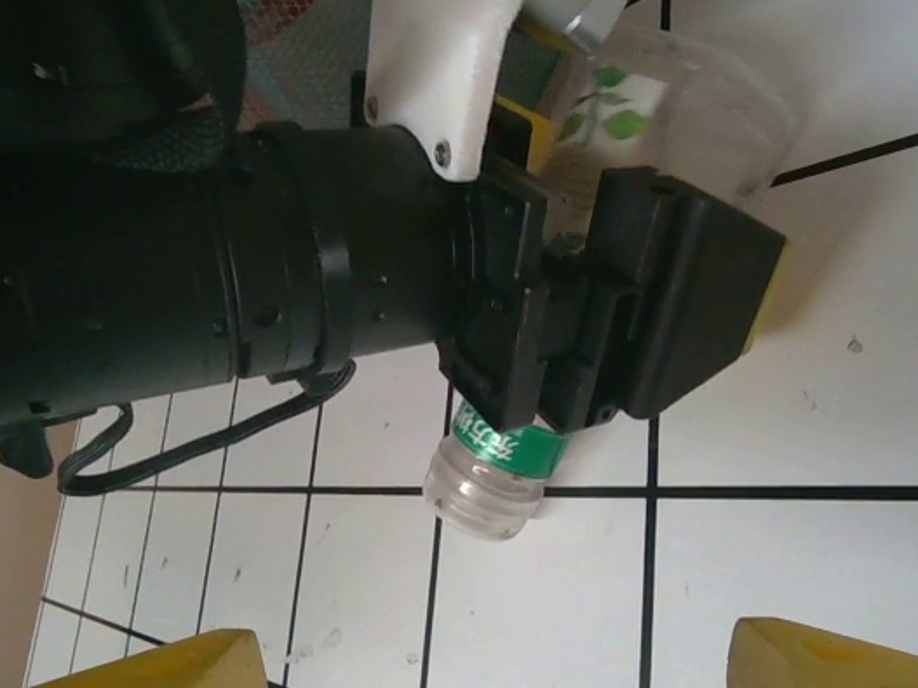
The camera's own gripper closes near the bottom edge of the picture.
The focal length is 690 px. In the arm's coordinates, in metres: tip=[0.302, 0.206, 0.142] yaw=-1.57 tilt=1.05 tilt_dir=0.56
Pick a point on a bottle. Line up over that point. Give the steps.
Bottle: pixel (486, 476)
Where the gripper would land: (823, 659)
Offset right in the image ~ -0.082 m
Offset up in the image ~ 0.058 m
Image right, in the arm's axes = (cos(yaw), sin(yaw)) = (cos(-1.57), sin(-1.57)) = (0.001, -1.000)
Image up, in the arm's axes = (-sin(yaw), cos(yaw)) = (1.000, 0.001)
Move = offset right * image right + offset up * image up = -0.082 * (0.001, -1.000) + 0.058 * (1.000, 0.001) = (0.058, 0.082) m
Goal = tip + move = (0.302, 0.206) + (0.058, 0.082) = (0.360, 0.288) m
Length of the move = sqrt(0.058**2 + 0.082**2) = 0.100 m
Lined up to begin with (within 0.02 m)? 0.100 >= 0.02, so no
